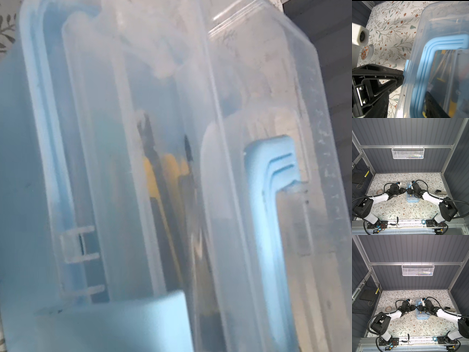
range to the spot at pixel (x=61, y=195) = 11.4 cm.
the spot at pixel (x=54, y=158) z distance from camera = 11.6 cm.
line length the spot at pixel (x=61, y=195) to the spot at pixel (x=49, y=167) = 0.9 cm.
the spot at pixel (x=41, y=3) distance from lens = 12.3 cm.
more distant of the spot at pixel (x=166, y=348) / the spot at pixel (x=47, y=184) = The spot at pixel (x=47, y=184).
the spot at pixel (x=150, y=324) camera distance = 8.8 cm.
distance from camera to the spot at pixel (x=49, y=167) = 11.5 cm.
